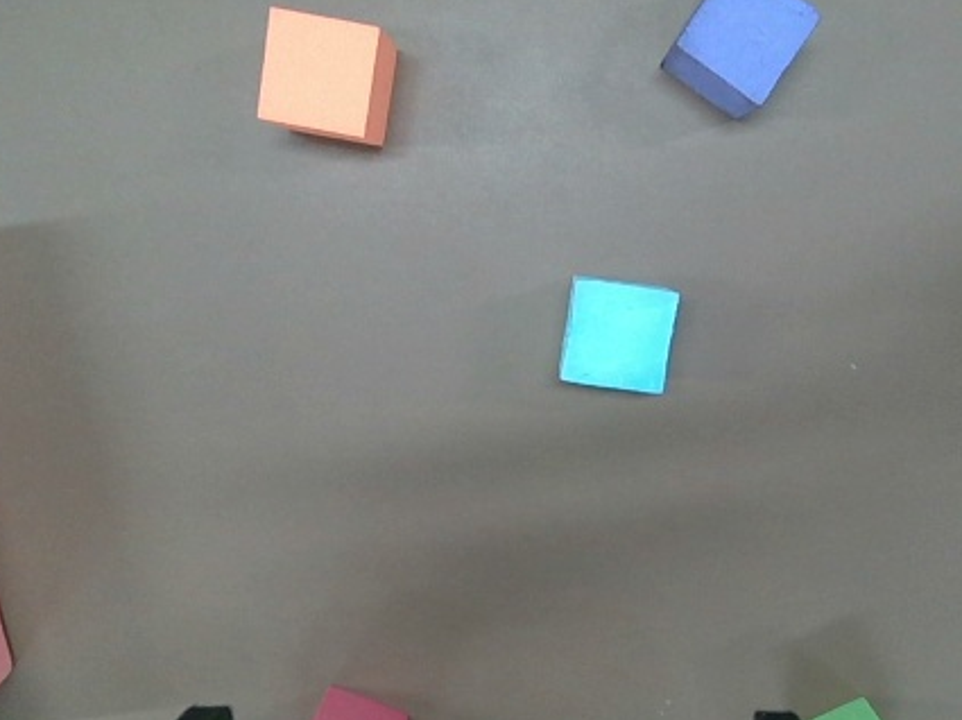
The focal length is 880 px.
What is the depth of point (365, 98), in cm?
47.7
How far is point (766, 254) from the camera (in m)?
0.560
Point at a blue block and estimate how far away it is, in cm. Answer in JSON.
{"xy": [750, 28], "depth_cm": 47.5}
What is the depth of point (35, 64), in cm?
52.9
